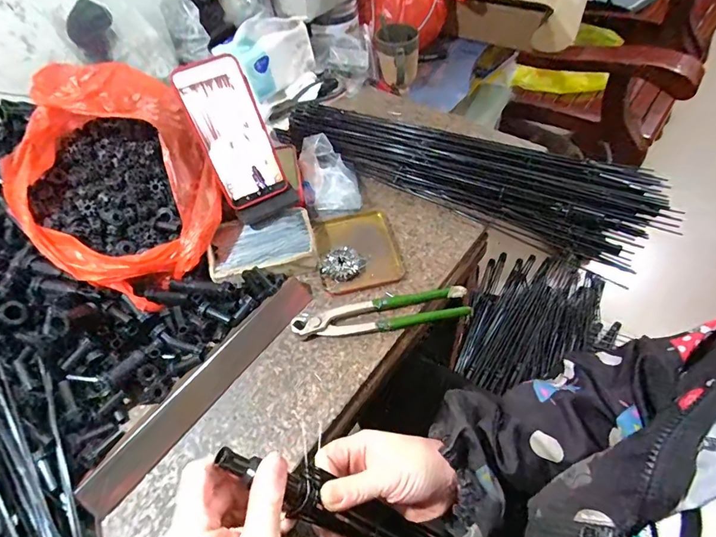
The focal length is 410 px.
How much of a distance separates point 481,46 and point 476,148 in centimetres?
55.4

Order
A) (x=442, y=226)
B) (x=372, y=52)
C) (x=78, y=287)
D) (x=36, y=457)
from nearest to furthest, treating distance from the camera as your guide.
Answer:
1. (x=36, y=457)
2. (x=78, y=287)
3. (x=442, y=226)
4. (x=372, y=52)

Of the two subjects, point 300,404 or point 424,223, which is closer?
point 300,404

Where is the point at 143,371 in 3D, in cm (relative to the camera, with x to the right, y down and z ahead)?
(-22.2, 10.7, 43.4)

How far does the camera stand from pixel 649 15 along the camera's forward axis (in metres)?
1.817

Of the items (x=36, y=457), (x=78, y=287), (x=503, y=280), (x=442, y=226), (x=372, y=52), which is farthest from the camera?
(x=503, y=280)

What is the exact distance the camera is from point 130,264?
0.450m

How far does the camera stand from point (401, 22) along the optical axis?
2.855 feet

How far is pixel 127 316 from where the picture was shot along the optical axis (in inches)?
17.69

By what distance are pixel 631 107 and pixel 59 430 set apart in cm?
161.4

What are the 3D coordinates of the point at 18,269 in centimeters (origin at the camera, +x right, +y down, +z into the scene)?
(-37.6, 0.1, 46.3)

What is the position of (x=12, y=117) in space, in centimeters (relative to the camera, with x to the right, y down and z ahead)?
(-49.9, -21.9, 60.6)

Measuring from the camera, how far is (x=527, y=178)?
54.9 centimetres

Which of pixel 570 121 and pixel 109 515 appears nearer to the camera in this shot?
pixel 109 515

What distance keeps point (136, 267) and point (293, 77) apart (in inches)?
19.29

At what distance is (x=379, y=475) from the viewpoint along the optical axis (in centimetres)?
30.7

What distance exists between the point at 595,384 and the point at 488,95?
0.858 meters

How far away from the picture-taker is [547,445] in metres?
0.315

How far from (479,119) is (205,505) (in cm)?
104.9

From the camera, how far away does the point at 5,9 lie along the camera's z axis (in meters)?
0.580

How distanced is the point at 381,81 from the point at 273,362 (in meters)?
0.641

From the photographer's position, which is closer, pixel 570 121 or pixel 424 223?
pixel 424 223

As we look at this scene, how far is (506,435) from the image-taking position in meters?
0.318
